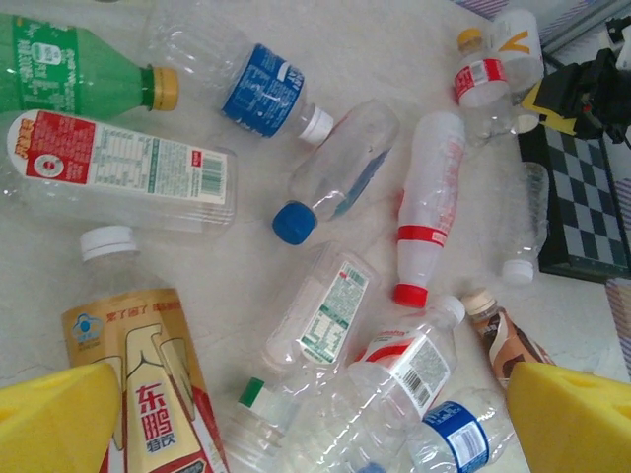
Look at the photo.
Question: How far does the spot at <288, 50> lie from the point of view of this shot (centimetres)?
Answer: 39.6 cm.

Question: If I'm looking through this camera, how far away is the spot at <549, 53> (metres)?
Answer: 0.747 m.

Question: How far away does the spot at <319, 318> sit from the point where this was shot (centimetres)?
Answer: 26.7 cm.

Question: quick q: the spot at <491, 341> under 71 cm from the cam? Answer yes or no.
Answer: Yes.

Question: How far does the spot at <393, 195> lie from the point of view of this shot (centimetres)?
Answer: 42.0 cm.

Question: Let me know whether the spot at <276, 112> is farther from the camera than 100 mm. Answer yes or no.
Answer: Yes.

